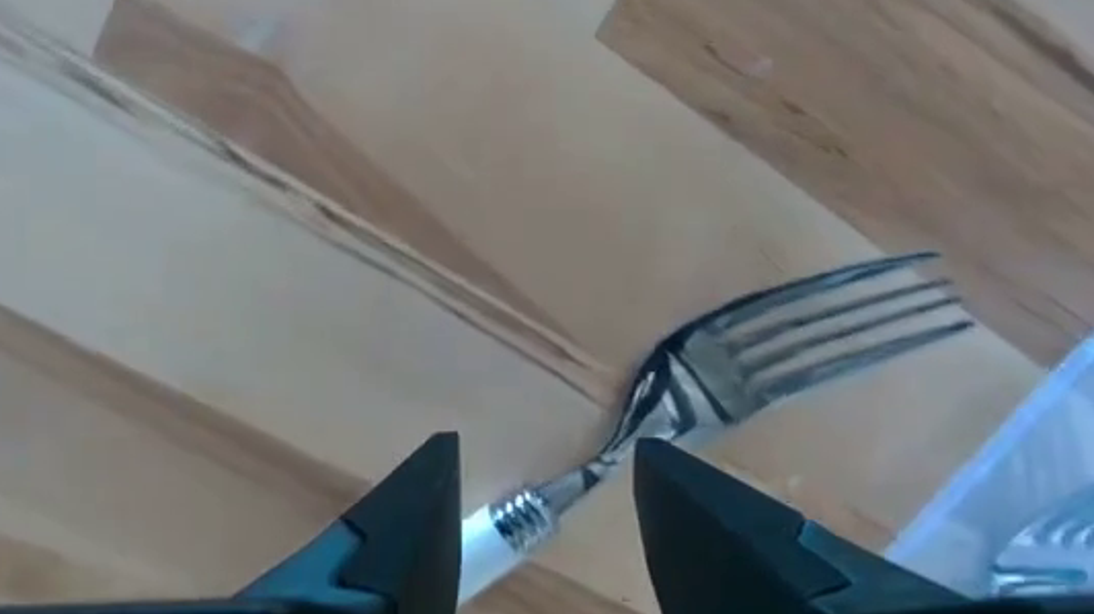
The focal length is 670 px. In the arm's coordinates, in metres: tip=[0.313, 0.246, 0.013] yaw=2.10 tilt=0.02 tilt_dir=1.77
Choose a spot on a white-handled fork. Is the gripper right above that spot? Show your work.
White-handled fork: pixel (707, 397)
Spot straight below the gripper: (556, 414)
Gap right in the image ≈ 0.028 m
Gap up in the image ≈ 0.003 m
Image right, in the arm's axes = (cos(yaw), sin(yaw)) = (cos(2.10), sin(2.10)) = (-0.505, 0.863)
Image up, in the arm's axes = (-sin(yaw), cos(yaw)) = (-0.863, -0.505)
Move = gap right · image right + gap up · image up = 0.028 · (-0.505, 0.863) + 0.003 · (-0.863, -0.505) = (-0.017, 0.023) m
New position = tip + move = (0.313, 0.246) + (-0.017, 0.023) = (0.296, 0.269) m
Distance to move = √((-0.017)² + 0.023²) = 0.029 m
Lined up (within 0.02 m)? 0.029 ≥ 0.02, so no
